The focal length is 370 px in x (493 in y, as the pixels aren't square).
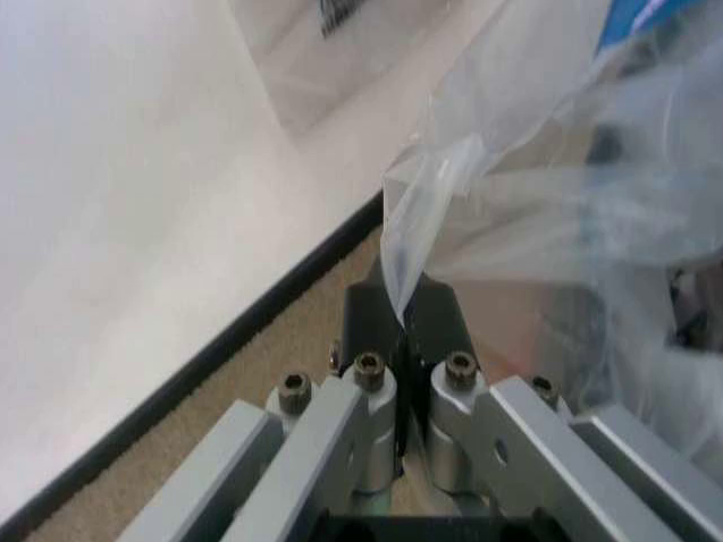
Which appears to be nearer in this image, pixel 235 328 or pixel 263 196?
pixel 263 196

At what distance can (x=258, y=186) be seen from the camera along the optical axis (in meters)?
0.42

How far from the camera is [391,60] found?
0.39 m

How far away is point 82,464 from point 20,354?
0.769 ft

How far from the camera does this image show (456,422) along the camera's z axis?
0.09 meters

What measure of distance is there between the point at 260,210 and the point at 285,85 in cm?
14.2

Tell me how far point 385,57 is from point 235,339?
1.229 ft

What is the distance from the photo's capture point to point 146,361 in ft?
1.61

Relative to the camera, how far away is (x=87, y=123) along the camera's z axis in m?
0.29

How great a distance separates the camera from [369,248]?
0.57 m

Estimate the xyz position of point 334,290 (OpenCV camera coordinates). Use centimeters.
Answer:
(-4.2, 2.3, 57.0)

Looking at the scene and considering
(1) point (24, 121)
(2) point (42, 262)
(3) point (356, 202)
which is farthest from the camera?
(3) point (356, 202)

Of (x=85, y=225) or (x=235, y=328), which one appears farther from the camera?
(x=235, y=328)

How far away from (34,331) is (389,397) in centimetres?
45.1

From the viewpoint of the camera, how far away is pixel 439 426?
3.52 inches

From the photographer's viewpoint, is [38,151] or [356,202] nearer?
[38,151]

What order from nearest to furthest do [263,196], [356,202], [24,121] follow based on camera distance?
[24,121] → [263,196] → [356,202]

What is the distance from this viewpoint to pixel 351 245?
1.887 ft

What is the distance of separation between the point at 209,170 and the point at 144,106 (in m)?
0.08

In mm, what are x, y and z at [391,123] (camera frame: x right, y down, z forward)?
(38, -143, 475)

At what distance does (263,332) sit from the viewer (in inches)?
22.86

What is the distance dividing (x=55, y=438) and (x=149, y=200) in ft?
1.06

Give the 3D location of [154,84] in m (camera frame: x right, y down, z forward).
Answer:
(-0.170, -0.116, 0.302)
